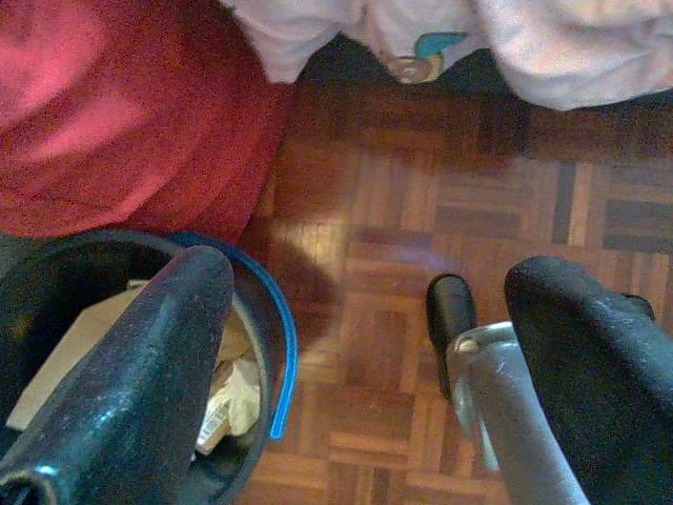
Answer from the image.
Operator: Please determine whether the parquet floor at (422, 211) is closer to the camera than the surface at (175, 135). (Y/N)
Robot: N
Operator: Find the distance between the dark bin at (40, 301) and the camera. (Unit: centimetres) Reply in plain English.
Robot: Roughly 45.5 centimetres.
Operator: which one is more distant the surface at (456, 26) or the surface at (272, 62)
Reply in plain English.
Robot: The surface at (272, 62), by depth.
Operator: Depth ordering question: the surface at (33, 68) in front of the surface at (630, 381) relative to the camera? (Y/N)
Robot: N
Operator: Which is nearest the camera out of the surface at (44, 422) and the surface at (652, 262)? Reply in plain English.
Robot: Closer: the surface at (44, 422)
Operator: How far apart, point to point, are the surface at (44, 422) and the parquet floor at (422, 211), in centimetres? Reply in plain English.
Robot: That's roughly 61.7 centimetres.
